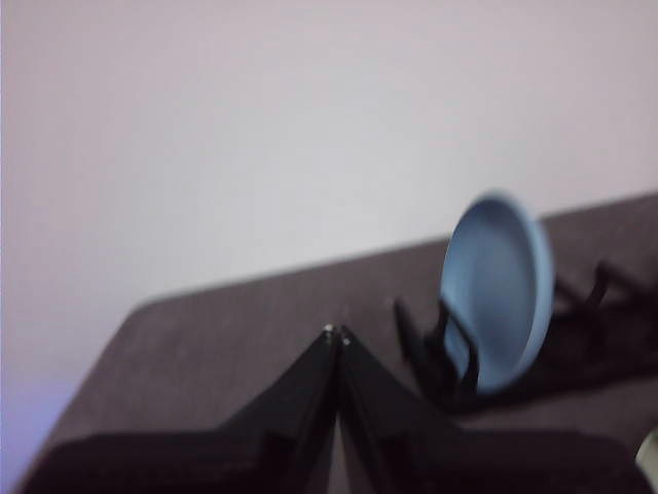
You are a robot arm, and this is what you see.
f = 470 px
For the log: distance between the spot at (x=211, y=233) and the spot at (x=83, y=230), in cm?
20.8 cm.
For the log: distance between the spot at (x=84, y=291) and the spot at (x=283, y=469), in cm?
87.3 cm.
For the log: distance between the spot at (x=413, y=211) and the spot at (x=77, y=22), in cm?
60.8 cm.
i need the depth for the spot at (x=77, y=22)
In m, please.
0.693 m.
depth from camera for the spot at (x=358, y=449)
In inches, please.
3.6 in.
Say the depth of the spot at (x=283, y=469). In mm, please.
66 mm.
